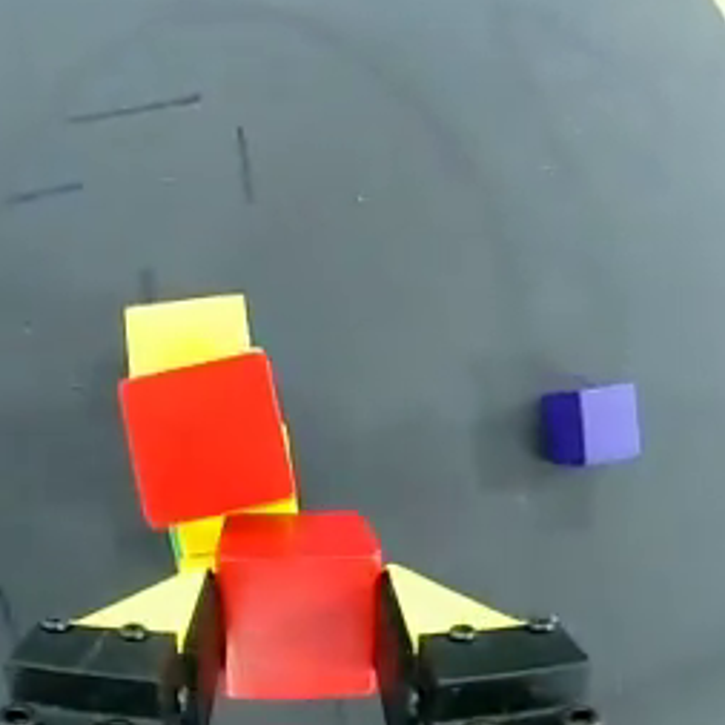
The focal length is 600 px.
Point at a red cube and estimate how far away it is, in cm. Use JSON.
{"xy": [204, 439], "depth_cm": 11.4}
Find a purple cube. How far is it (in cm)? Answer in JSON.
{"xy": [588, 425], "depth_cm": 21.5}
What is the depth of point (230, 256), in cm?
24.1
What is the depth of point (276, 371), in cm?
23.6
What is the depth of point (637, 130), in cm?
27.1
